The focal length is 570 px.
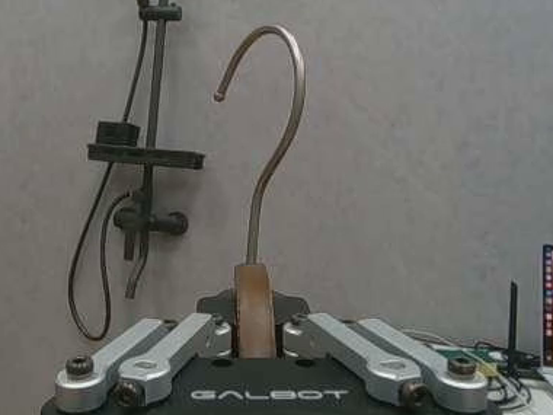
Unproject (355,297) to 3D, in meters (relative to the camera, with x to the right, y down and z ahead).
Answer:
(0.188, 0.215, 1.408)

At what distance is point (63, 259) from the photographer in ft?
5.026

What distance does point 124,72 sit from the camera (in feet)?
4.857

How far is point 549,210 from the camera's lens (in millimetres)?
1329

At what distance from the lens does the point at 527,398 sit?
3.297ft

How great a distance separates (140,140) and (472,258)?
85.4 centimetres

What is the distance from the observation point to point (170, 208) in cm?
147.5

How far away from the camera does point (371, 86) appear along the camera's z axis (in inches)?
54.27

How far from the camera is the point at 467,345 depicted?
130.3 cm

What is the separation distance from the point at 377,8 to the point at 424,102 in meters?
0.252

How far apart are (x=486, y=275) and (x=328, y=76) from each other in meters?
0.589

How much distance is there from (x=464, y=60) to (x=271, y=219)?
1.915 feet

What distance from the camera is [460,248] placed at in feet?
4.472

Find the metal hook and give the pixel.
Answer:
[299,92]

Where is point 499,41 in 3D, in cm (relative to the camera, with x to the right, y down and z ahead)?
(50.5, -37.8, 132.8)
